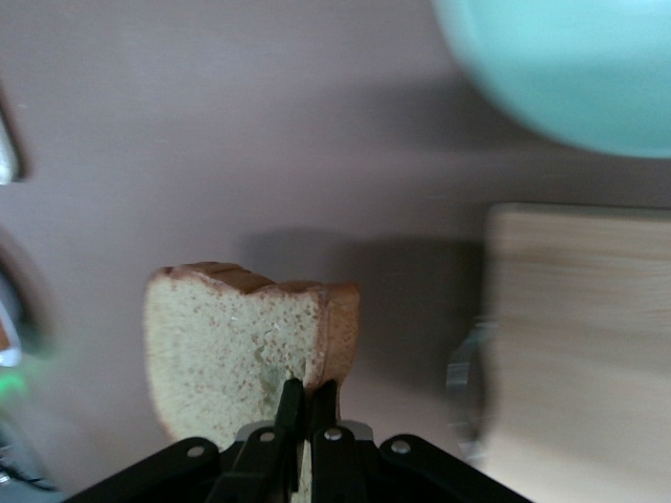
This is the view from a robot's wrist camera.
<question>Estimate how far from the lens the spot at pixel (41, 264) is. Answer in millimetres. Number only.</question>
<answer>479</answer>
<question>what is distance of the spot at pixel (153, 111) to the camera
Answer in millimetres. Number only.</question>
<answer>289</answer>
<question>From where this photo was taken, how far away is the spot at pixel (479, 191) in millimetres? Number only.</question>
<answer>202</answer>
<question>how far away is the spot at pixel (418, 340) from the camera in this shot
Answer in millimetres. Number only.</question>
<answer>254</answer>
<question>How far away from the viewer does the spot at pixel (574, 112) sit in millimetres? Number only.</question>
<answer>137</answer>
<question>In this photo, does the spot at pixel (111, 269) lie less than 940mm from the point the shot was taken from?</question>
<answer>yep</answer>
<question>What's the z-distance of the spot at pixel (455, 118) from the camera in millimetres? Number only.</question>
<answer>194</answer>
